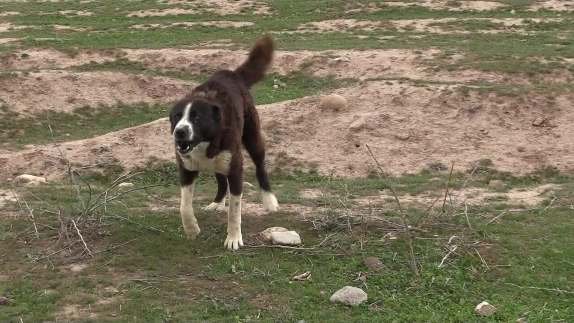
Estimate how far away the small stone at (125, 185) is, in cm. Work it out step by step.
Opposite edges: (117, 185), (134, 184)
Physical span ≈ 27.4 cm
Span in the image = √((134 − 117)² + (185 − 184)²) = 17 px
Focal length ≈ 570 px
Depth = focal length × physical span ÷ span in the image = 570 × 27.4 ÷ 17 = 918.7 cm
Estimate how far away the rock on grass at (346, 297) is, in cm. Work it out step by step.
Opposite edges: (333, 293), (367, 300)
Physical span ≈ 31.3 cm
Span in the image = √((367 − 333)² + (300 − 293)²) = 35 px
Depth = focal length × physical span ÷ span in the image = 570 × 31.3 ÷ 35 = 509.7 cm
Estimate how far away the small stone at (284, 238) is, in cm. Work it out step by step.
Opposite edges: (270, 238), (300, 237)
Physical span ≈ 33.1 cm
Span in the image = √((300 − 270)² + (238 − 237)²) = 30 px
Depth = focal length × physical span ÷ span in the image = 570 × 33.1 ÷ 30 = 628.9 cm
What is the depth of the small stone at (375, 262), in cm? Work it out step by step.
Opposite edges: (364, 264), (384, 264)
Physical span ≈ 20.0 cm
Span in the image = 384 − 364 = 20 px
Depth = focal length × physical span ÷ span in the image = 570 × 20.0 ÷ 20 = 570.0 cm
